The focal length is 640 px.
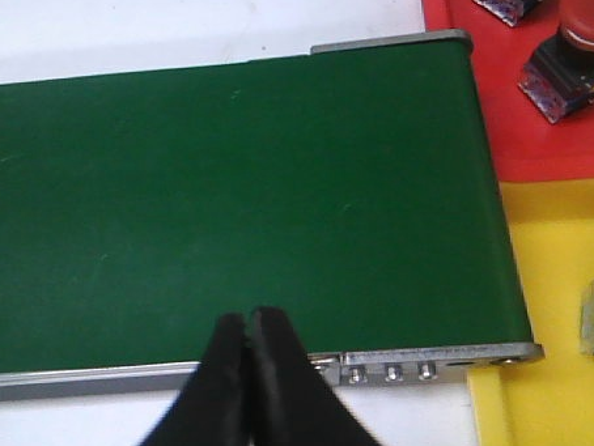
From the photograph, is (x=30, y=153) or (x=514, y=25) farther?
(x=514, y=25)

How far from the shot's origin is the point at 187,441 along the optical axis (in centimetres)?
7.4

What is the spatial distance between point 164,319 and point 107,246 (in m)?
0.044

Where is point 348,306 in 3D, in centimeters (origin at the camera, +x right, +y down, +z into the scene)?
(2.2, 3.5, 27.8)

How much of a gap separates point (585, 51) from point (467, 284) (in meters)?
0.140

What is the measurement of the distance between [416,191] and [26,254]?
0.593 ft

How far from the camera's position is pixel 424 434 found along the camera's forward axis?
323 mm

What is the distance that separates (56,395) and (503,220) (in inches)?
8.87

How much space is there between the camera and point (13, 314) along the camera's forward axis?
0.923ft

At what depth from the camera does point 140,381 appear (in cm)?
28.7

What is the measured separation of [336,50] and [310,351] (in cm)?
15.0

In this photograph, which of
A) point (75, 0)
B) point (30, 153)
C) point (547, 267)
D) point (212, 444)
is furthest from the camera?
point (75, 0)

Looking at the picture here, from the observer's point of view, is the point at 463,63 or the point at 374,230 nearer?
the point at 374,230

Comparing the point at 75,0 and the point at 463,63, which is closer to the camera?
the point at 463,63

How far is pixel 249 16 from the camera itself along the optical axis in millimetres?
421

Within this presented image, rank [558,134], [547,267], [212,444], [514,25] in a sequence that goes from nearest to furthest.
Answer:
[212,444], [547,267], [558,134], [514,25]

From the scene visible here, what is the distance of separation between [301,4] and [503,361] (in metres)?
0.261

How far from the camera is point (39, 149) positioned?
0.310m

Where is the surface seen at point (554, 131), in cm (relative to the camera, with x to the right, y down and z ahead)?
(14.5, -5.2, 37.8)

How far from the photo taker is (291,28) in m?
0.415

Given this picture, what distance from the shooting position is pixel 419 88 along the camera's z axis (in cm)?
31.4

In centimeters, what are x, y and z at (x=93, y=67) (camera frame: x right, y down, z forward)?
(-13.3, -10.2, 41.1)

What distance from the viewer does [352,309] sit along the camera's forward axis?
0.278 metres
